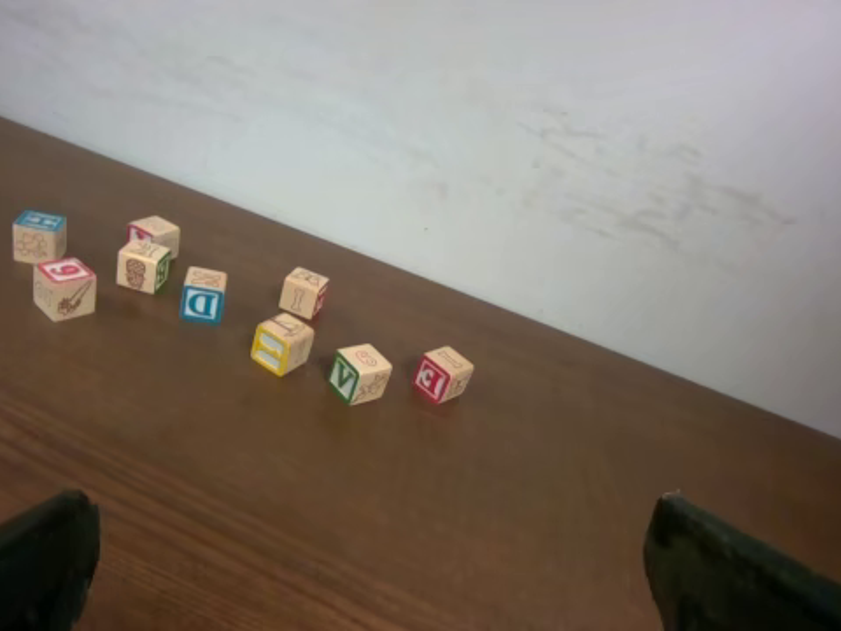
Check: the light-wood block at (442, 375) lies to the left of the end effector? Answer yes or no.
No
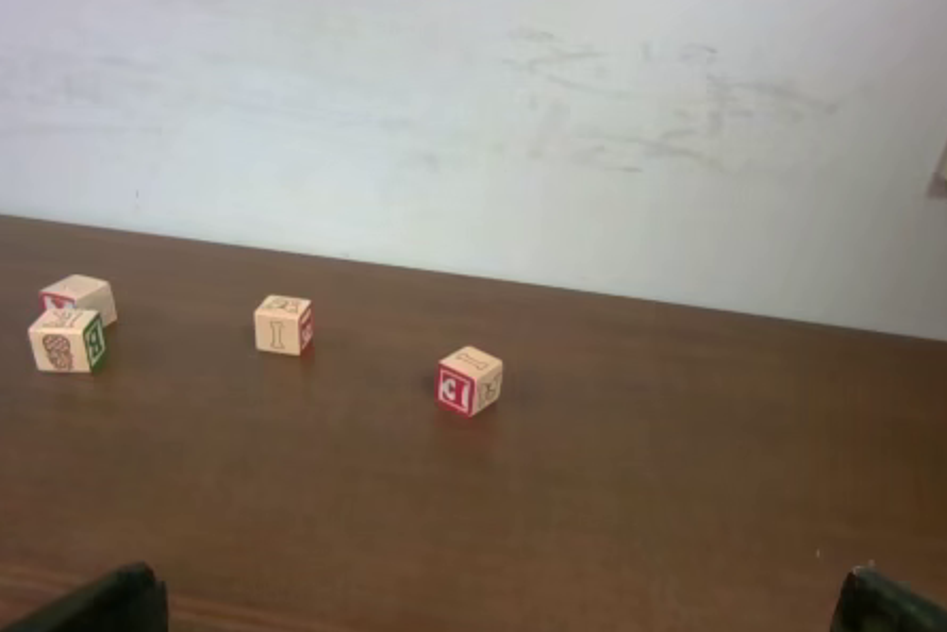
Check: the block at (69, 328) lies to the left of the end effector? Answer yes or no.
Yes
